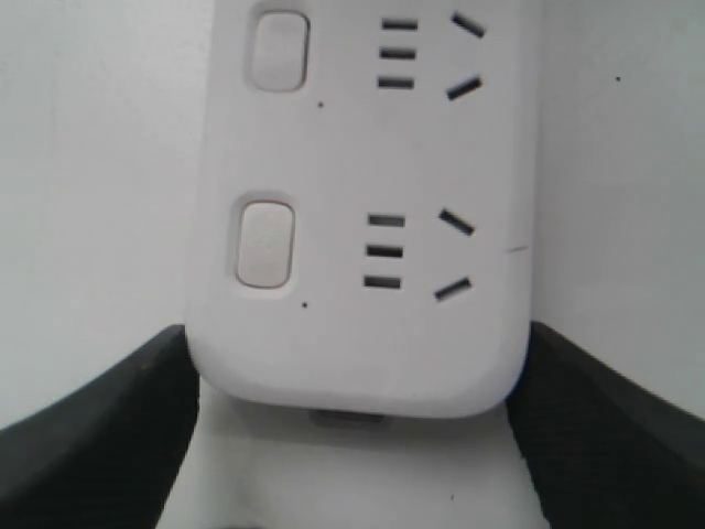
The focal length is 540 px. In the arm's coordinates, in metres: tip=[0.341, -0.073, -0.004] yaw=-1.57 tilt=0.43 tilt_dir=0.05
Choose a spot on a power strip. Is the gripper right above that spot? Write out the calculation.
Power strip: pixel (353, 332)
Where the gripper would land: (357, 384)
Error right in the picture ≈ -0.001 m
Error up in the picture ≈ 0.013 m
Picture right, in the arm's axes = (cos(yaw), sin(yaw)) = (cos(-1.57), sin(-1.57)) = (0.001, -1.000)
Picture up, in the arm's axes = (-sin(yaw), cos(yaw)) = (1.000, 0.001)
Move = error right · picture right + error up · picture up = -0.001 · (0.001, -1.000) + 0.013 · (1.000, 0.001) = (0.013, 0.001) m
Goal = tip + move = (0.341, -0.073) + (0.013, 0.001) = (0.354, -0.072) m
Distance to move = √(0.013² + 0.001²) = 0.013 m
Lined up (within 0.02 m)? 0.013 < 0.02, so yes
